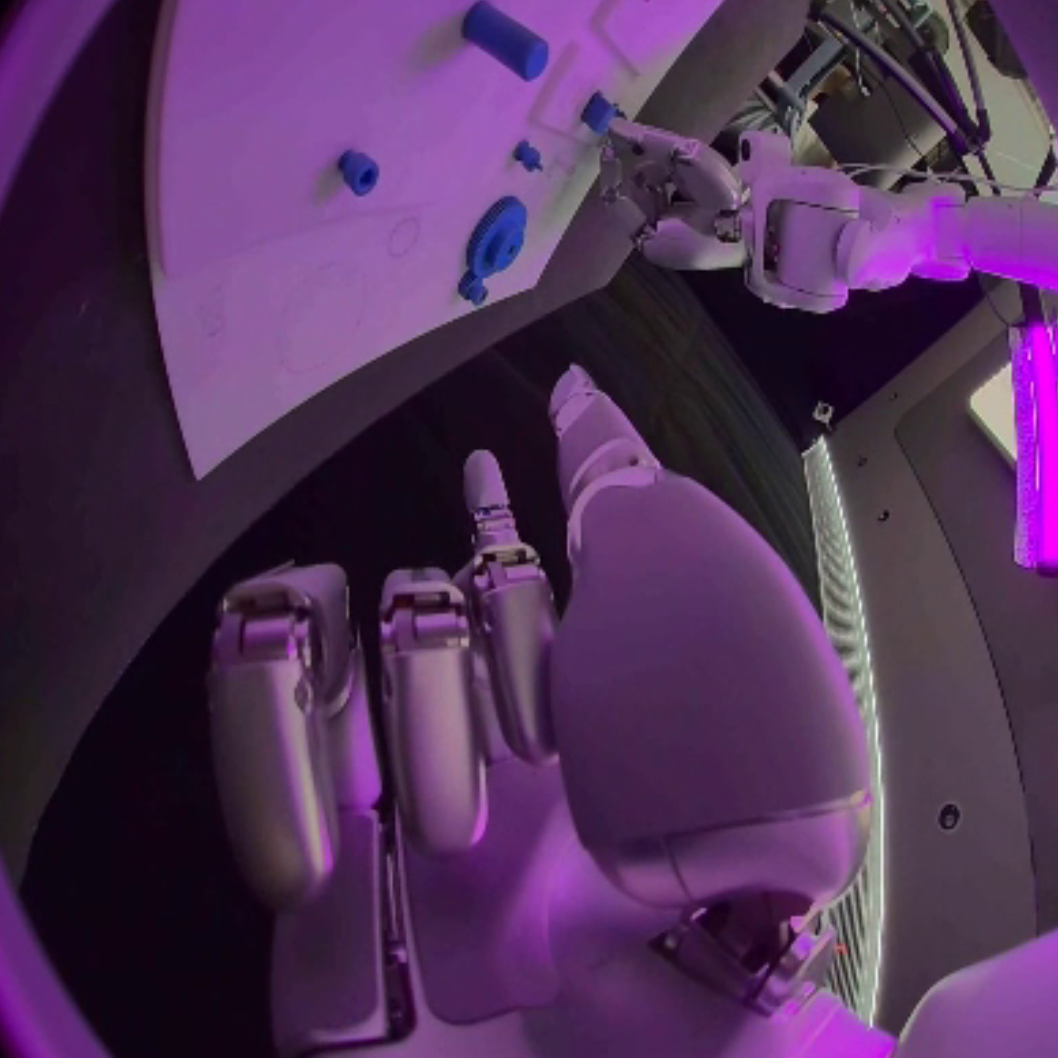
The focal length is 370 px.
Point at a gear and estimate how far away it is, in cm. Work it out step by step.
Position in the image: (497, 244)
Edge pixels: (475, 271), (519, 205)
Size in the image = √((519 − 475)² + (271 − 205)²) = 79 px
Real size ≈ 5.6 cm
Depth = focal length × real size / size in the image = 370 × 5.6 / 79 = 26.2 cm
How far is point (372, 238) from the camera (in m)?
0.16
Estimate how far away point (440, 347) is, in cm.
35.8
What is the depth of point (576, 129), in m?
0.23
